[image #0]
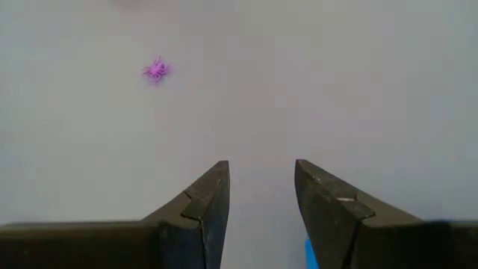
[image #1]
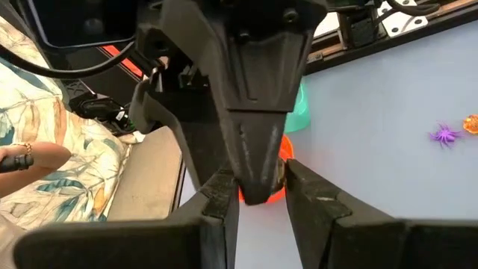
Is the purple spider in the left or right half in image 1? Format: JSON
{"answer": "right"}

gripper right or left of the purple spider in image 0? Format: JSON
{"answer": "right"}

